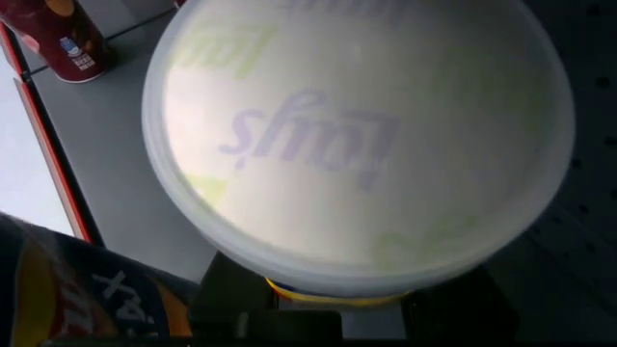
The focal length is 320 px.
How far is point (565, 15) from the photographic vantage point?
16.1 centimetres

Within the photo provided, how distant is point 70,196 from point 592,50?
39.7cm

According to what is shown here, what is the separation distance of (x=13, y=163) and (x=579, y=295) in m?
0.52

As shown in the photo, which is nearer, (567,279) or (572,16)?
(572,16)

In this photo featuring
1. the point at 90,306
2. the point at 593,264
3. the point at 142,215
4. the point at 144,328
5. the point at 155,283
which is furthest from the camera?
the point at 142,215

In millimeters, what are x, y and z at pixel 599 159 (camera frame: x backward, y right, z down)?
(-185, 172, -9)

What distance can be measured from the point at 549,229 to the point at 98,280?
29.2 centimetres

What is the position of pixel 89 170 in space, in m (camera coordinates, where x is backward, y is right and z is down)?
(-0.302, -0.209, -0.004)

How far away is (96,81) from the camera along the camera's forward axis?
14.12 inches

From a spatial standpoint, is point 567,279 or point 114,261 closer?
point 114,261

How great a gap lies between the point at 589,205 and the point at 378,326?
16.3cm

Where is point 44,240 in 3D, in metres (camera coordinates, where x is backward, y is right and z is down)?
(-0.105, -0.087, 0.022)

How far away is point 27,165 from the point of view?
1.025 ft

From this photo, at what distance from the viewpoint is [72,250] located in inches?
4.64

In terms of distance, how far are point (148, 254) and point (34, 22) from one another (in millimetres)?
240

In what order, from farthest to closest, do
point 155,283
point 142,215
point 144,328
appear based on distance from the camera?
point 142,215 > point 155,283 > point 144,328

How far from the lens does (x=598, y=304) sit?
9.40 inches

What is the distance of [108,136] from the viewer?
1.056ft

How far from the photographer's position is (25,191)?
300 millimetres

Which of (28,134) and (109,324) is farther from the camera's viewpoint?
(28,134)

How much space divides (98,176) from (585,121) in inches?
14.89

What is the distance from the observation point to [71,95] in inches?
13.70

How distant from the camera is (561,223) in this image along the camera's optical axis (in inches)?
8.98
